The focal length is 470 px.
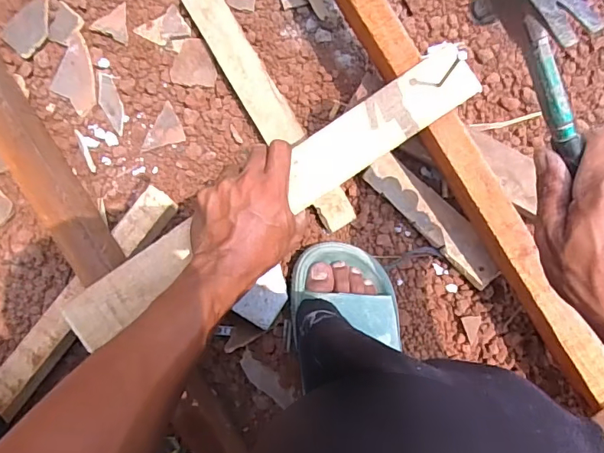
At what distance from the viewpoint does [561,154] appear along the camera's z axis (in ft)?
1.048

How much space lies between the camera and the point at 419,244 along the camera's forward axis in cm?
58.5

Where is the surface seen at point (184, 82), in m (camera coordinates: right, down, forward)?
(-0.148, -0.182, 0.598)

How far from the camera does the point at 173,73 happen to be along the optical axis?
59.8 cm

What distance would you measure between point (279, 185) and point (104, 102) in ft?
1.000

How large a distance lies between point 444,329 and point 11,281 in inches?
21.90

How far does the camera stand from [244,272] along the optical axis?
16.04 inches

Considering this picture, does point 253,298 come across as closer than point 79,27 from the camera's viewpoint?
Yes

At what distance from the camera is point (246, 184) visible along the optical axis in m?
0.429

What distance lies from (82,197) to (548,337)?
53.7 cm

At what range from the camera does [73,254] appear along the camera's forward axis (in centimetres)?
48.9

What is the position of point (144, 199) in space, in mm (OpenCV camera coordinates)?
(-187, -32, 563)

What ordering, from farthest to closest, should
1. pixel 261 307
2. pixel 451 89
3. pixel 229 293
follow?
pixel 261 307 → pixel 451 89 → pixel 229 293

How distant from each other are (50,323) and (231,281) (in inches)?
11.07

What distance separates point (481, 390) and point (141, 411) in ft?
0.691

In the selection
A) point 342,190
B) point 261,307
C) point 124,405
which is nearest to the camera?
point 124,405

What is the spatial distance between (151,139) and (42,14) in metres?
0.198

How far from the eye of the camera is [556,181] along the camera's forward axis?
0.321 m

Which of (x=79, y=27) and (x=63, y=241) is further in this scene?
(x=79, y=27)

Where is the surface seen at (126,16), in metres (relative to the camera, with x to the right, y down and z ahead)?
(-0.224, -0.268, 0.606)

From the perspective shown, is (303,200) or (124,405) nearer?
(124,405)

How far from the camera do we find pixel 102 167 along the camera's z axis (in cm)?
59.8

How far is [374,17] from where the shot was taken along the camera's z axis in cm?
48.9
